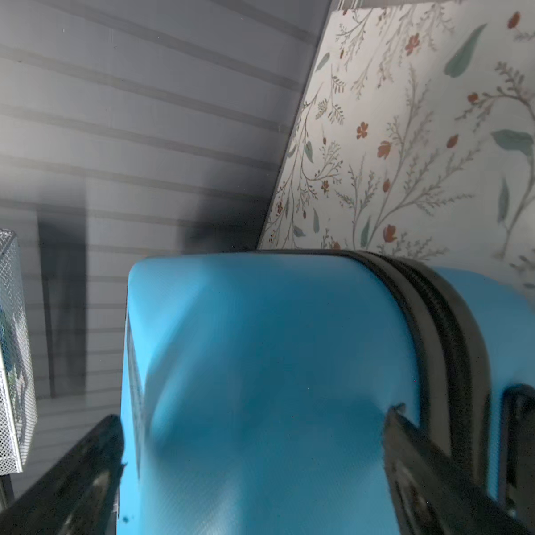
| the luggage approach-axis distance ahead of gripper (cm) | 2.5 |
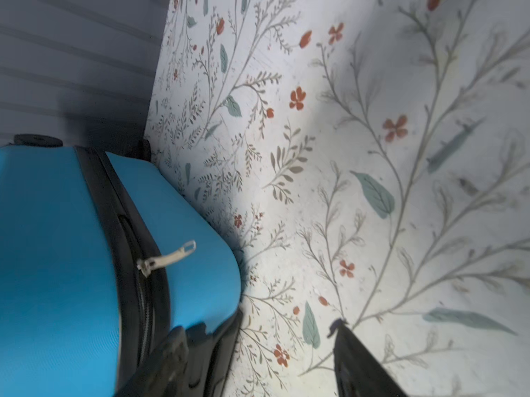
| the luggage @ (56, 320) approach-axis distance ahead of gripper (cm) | 3.1 |
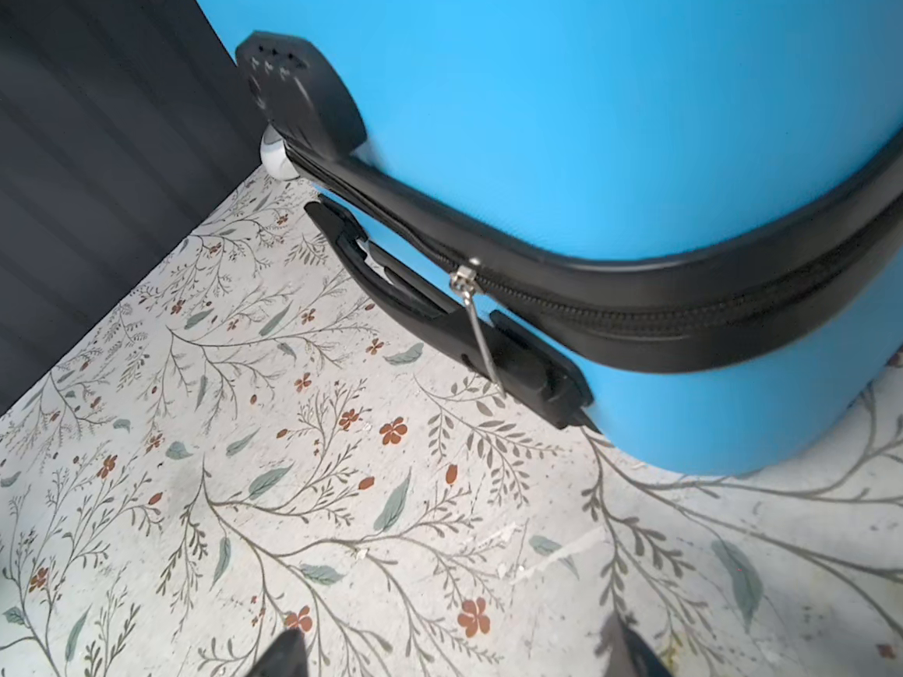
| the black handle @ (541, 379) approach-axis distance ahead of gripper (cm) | 7.2 |
